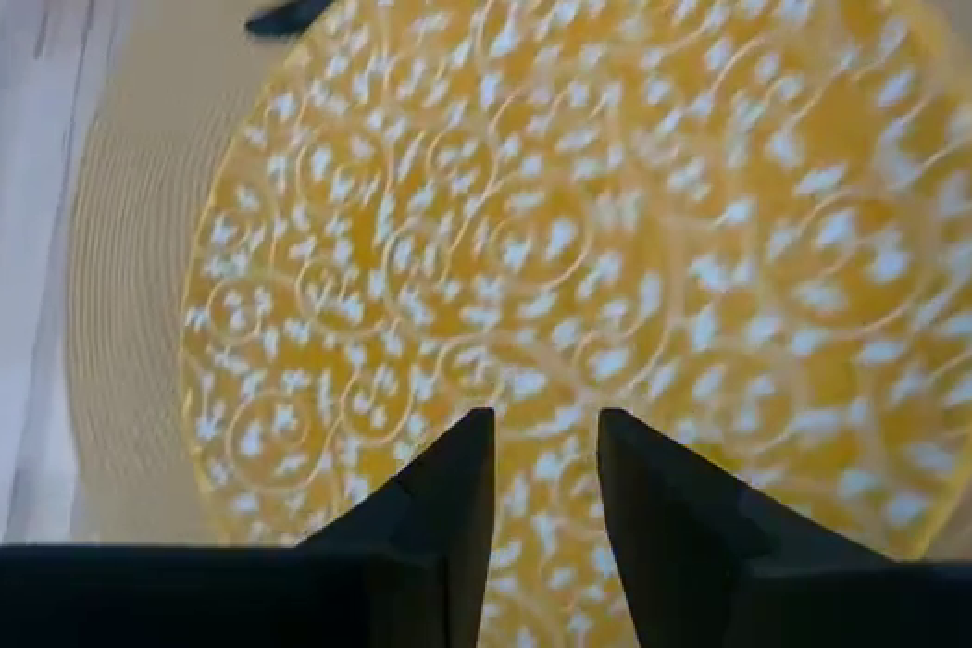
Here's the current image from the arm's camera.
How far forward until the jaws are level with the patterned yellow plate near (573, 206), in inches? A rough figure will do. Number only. 3
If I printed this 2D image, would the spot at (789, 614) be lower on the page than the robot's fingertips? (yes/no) Yes.
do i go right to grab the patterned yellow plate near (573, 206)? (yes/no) Yes.
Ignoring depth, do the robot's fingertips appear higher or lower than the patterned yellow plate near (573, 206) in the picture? Lower.
